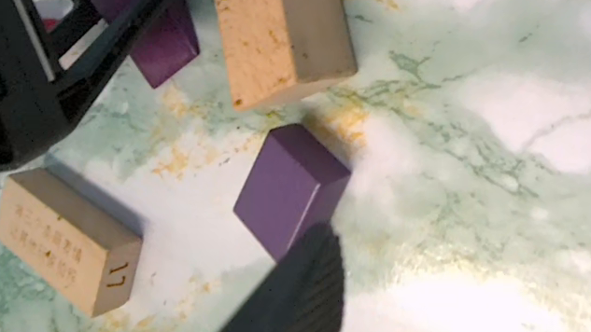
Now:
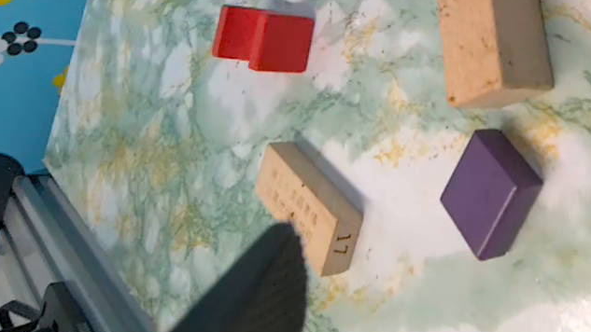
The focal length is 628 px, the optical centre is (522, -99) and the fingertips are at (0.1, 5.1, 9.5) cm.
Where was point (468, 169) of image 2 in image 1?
[265, 171]
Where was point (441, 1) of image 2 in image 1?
out of view
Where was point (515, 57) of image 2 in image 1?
[310, 47]
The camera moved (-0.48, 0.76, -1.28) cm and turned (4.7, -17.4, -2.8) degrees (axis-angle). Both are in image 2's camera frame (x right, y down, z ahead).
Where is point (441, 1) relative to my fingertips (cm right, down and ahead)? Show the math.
Same point in image 1: out of view, so can't triangulate
Estimated depth ≈ 23.9 cm
Right of the camera ≈ -3.1 cm
Down from the camera ≈ 3.6 cm
Offset = (right, down, depth) - fingertips = (-3.1, 3.6, 23.9) - (0.1, 5.1, 9.5) = (-3.2, -1.5, 14.4) cm
Would the fingertips close on that exact spot? no
